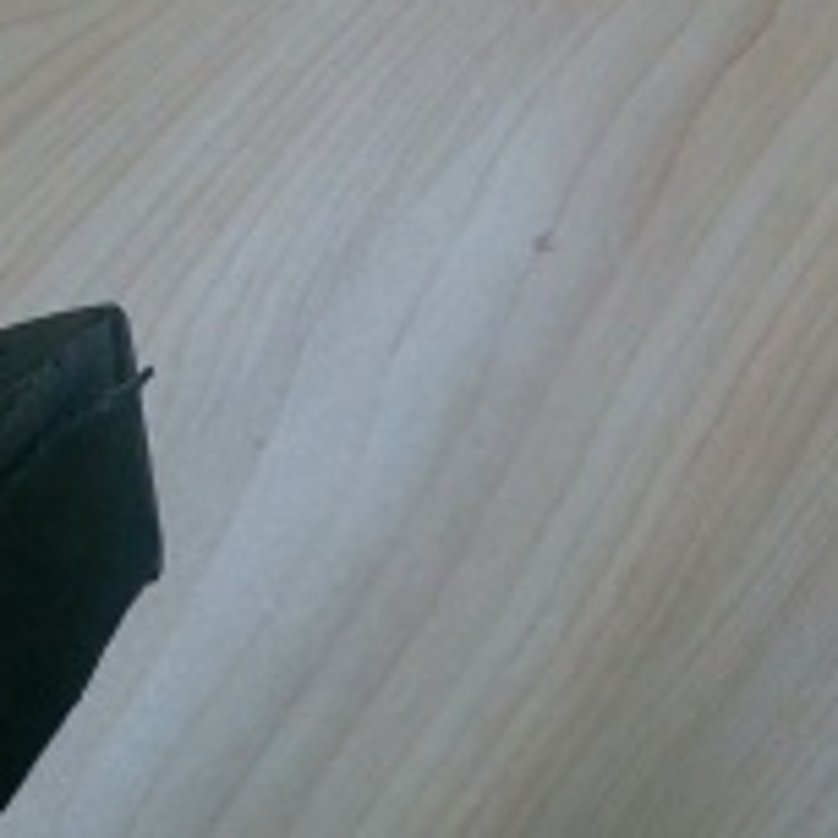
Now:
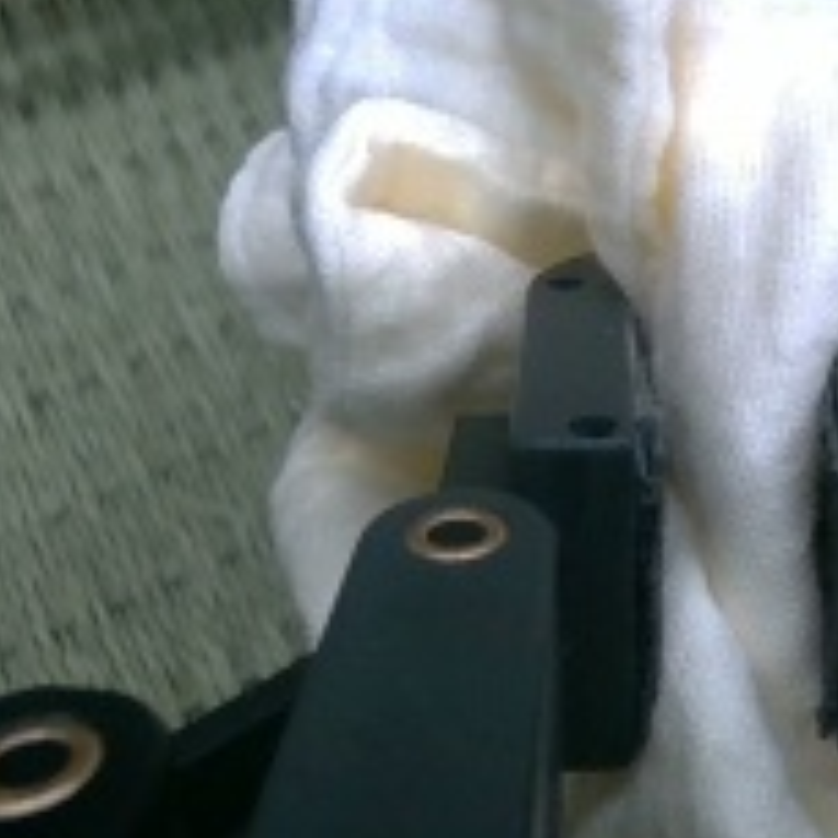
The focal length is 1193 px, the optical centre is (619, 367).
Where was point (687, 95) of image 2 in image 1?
out of view
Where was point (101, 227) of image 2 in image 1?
out of view
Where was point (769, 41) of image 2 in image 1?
out of view
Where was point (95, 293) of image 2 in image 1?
out of view
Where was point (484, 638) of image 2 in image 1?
on the gripper
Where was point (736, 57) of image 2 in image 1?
out of view
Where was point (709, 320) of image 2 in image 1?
out of view
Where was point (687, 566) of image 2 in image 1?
out of view
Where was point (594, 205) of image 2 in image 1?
out of view
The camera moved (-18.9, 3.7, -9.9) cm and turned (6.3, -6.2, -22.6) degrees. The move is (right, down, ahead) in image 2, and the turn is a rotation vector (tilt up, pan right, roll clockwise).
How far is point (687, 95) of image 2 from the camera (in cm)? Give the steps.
In image 1: out of view, so can't triangulate
Depth ≈ 10.3 cm
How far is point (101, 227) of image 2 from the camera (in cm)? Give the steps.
In image 1: out of view, so can't triangulate
Depth ≈ 26.8 cm
